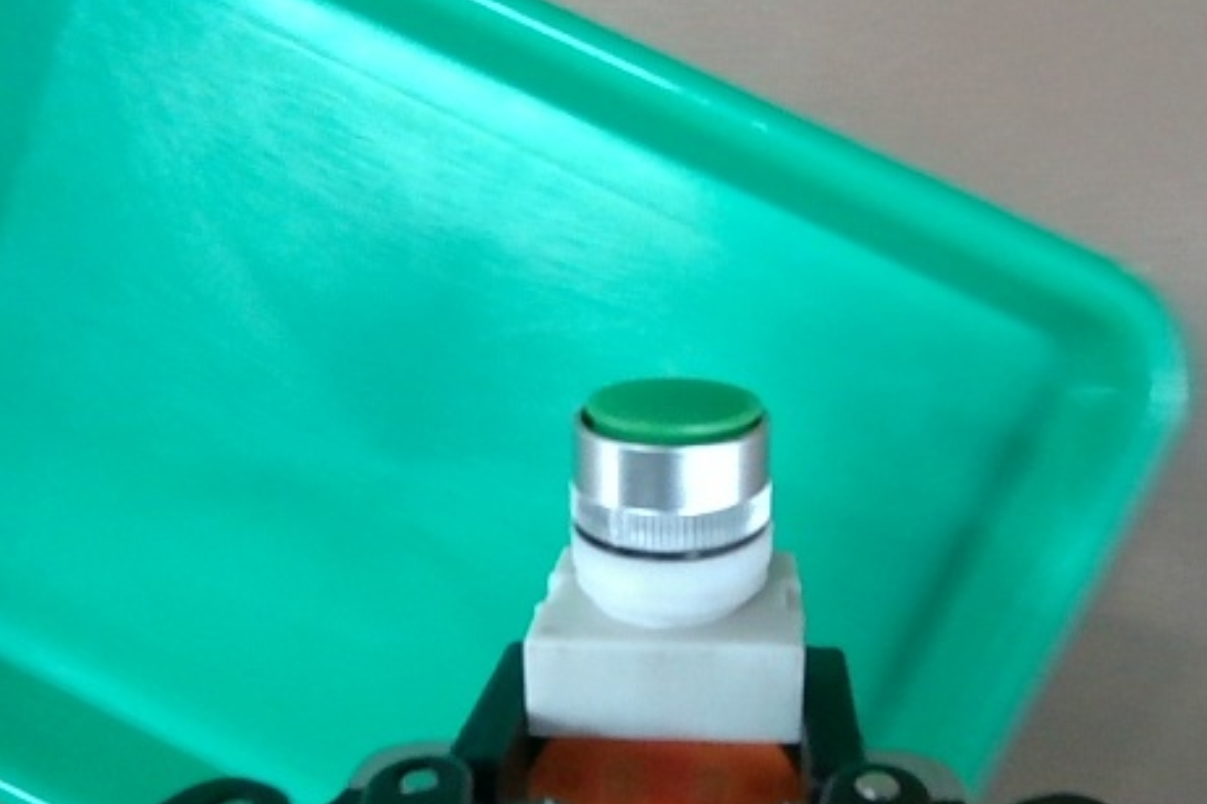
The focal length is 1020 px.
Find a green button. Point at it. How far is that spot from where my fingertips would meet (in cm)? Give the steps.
Where the fingertips would meet: pixel (672, 743), depth ~ 16.4 cm
Green button: pixel (642, 412), depth ~ 13.3 cm
Forward = object depth - fingertip depth = 13.3 - 16.4 = -3.1 cm
Right of the fingertips ~ -0.2 cm
Down from the fingertips ~ -5.5 cm
Straight-line distance = sqrt(forward**2 + right**2 + down**2) = sqrt((-3.1)**2 + (-0.2)**2 + (-5.5)**2) = 6.3 cm
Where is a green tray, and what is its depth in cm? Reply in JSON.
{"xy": [289, 218], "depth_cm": 26.4}
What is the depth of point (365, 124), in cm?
25.8
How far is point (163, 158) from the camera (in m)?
0.27
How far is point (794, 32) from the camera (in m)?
0.24
